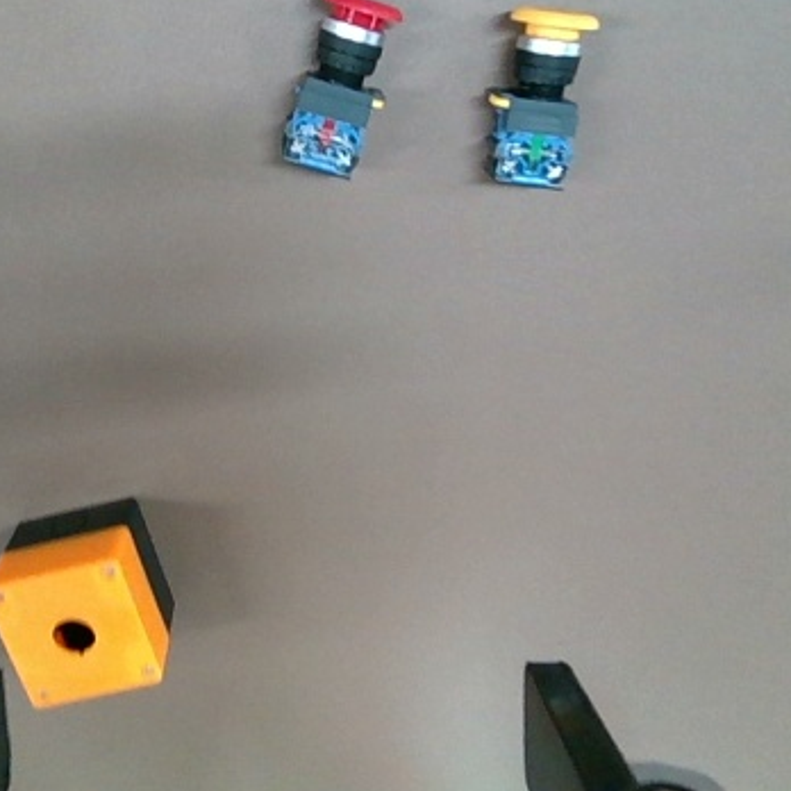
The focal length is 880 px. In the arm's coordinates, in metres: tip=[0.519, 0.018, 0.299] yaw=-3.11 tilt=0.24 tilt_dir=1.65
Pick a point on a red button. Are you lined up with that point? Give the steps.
Red button: at (342, 89)
Spot straight below the gripper: (289, 273)
Error right in the image ≈ 0.026 m
Error up in the image ≈ 0.090 m
Image right, in the arm's axes = (cos(yaw), sin(yaw)) = (cos(-3.11), sin(-3.11)) = (-1.000, -0.032)
Image up, in the arm's axes = (-sin(yaw), cos(yaw)) = (0.032, -1.000)
Move = error right * image right + error up * image up = 0.026 * (-1.000, -0.032) + 0.090 * (0.032, -1.000) = (-0.023, -0.091) m
Goal = tip + move = (0.519, 0.018) + (-0.023, -0.091) = (0.496, -0.073) m
Length of the move = sqrt((-0.023)^2 + (-0.091)^2) = 0.094 m
Lined up (within 0.02 m)? 0.094 >= 0.02, so no
